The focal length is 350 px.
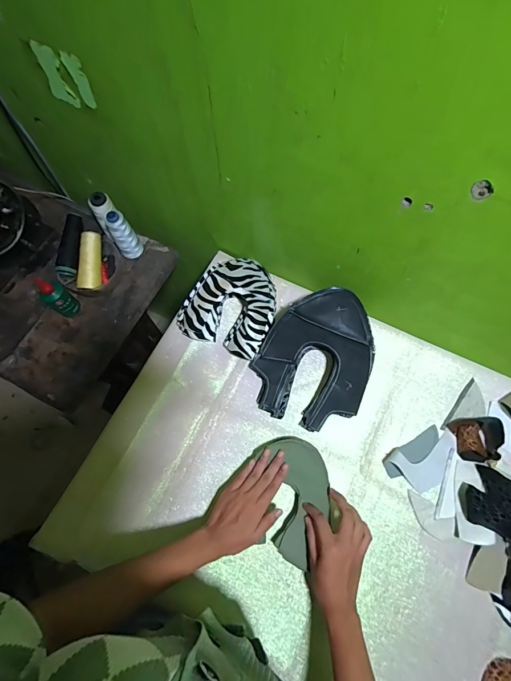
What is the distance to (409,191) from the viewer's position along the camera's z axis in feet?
1.32

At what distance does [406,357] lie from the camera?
64.6 cm

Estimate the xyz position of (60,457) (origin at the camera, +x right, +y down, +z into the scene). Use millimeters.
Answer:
(-817, 489, 1447)

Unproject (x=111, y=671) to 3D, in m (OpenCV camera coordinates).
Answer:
(-0.090, 0.208, 0.217)

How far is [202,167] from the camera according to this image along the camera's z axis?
0.55 meters

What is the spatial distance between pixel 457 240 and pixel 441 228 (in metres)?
0.03

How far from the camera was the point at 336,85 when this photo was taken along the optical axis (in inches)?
13.43

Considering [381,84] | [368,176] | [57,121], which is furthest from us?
[57,121]

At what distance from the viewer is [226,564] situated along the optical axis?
0.54m

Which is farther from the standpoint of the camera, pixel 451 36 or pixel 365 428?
pixel 365 428

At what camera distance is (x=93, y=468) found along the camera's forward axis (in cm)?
58.0

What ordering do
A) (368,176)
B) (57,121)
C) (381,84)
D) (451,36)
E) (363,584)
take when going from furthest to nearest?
1. (57,121)
2. (363,584)
3. (368,176)
4. (381,84)
5. (451,36)

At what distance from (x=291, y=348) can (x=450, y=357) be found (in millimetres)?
300

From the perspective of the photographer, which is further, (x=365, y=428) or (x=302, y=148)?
(x=365, y=428)

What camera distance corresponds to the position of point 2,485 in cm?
138.1

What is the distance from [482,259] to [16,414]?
1.62m

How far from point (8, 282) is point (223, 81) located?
1.916 ft

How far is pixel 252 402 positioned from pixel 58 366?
0.38 meters

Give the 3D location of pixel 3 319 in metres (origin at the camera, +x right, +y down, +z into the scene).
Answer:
(-0.499, -0.042, 0.683)

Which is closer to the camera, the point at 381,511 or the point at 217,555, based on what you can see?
the point at 217,555

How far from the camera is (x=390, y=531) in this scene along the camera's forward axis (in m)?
0.55

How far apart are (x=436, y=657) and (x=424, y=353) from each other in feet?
1.52

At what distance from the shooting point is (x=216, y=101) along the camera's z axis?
1.393 ft
